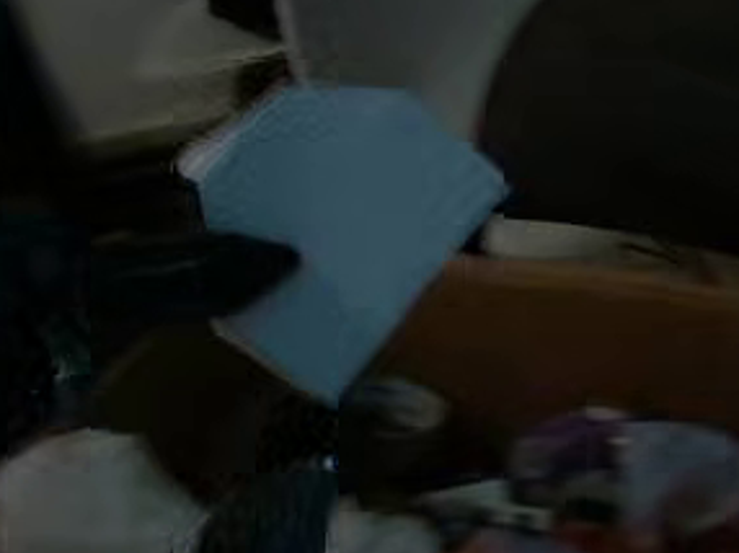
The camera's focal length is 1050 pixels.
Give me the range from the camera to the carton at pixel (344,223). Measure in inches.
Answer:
14 inches.
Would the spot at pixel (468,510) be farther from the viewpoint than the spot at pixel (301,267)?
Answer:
Yes.
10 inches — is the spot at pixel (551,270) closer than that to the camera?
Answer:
No.
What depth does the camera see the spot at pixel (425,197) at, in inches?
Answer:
15 inches.
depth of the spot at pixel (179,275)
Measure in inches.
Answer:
13 inches.
